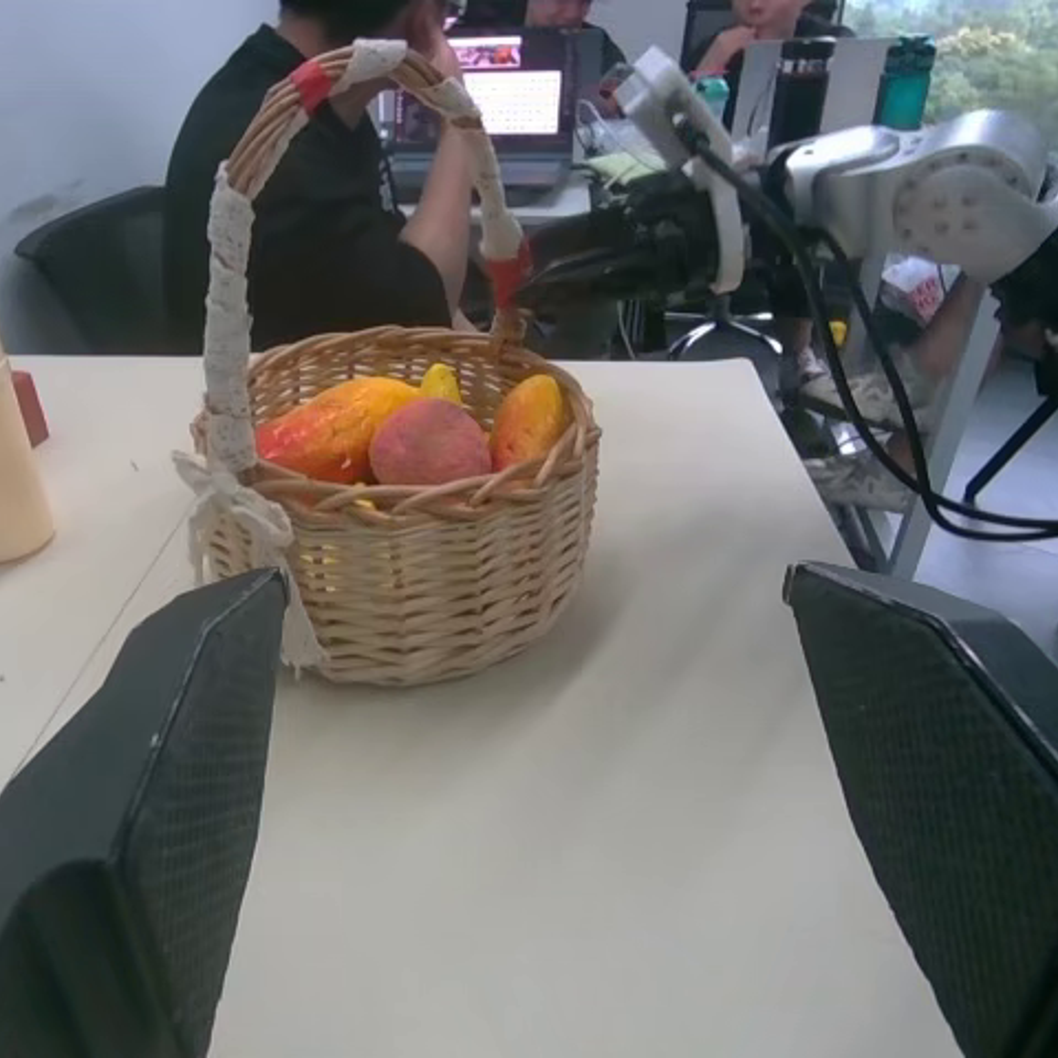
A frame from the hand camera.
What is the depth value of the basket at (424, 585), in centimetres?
36.0
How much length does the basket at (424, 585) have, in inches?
10.1
